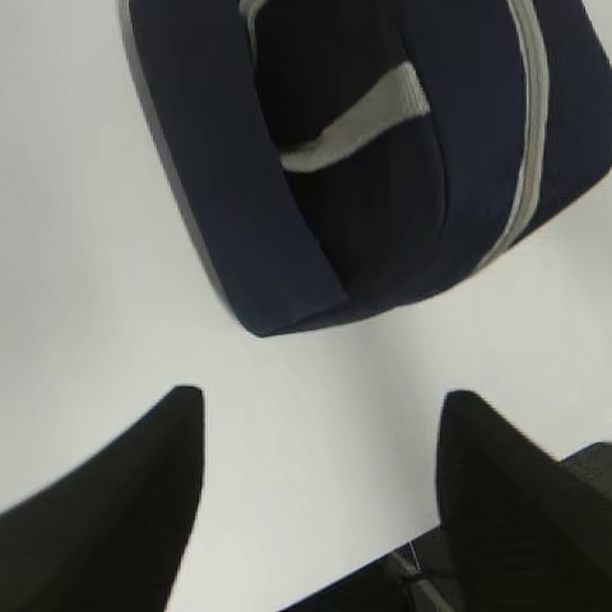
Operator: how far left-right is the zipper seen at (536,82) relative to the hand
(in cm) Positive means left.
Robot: -9
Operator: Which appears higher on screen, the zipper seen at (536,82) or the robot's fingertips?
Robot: the zipper seen at (536,82)
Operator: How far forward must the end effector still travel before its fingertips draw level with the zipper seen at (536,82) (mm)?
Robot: 182
